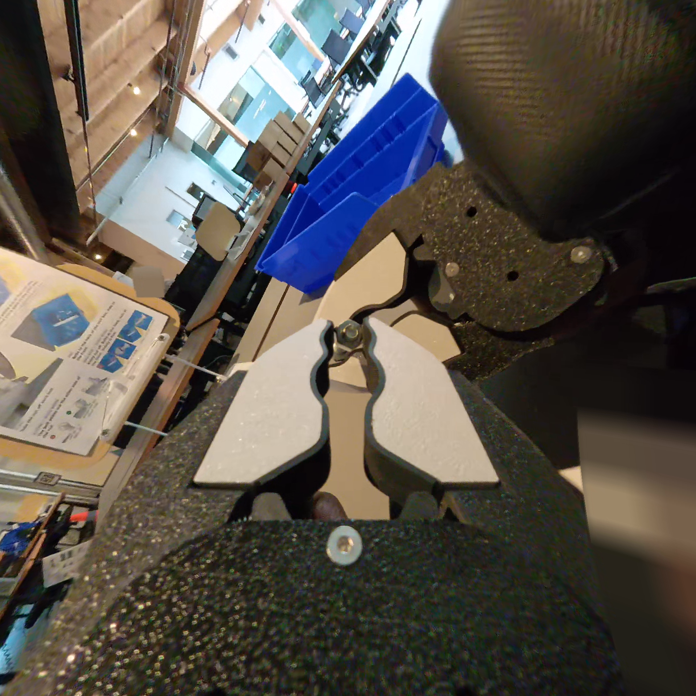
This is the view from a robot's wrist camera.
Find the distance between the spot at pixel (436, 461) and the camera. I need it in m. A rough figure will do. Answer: 0.07 metres
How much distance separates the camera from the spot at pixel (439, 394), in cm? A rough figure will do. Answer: 9 centimetres
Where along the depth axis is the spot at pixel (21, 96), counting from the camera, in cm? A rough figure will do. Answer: 244 centimetres
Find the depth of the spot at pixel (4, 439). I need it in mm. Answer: 469 millimetres
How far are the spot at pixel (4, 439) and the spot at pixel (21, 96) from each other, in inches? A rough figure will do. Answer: 146 inches
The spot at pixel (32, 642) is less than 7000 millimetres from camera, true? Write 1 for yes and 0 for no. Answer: 1
